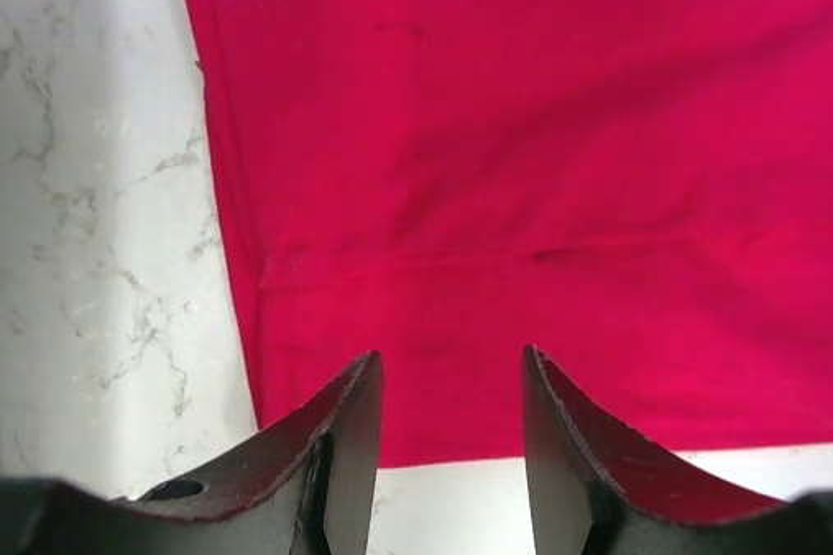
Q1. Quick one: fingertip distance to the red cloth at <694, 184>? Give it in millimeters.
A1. 156 mm

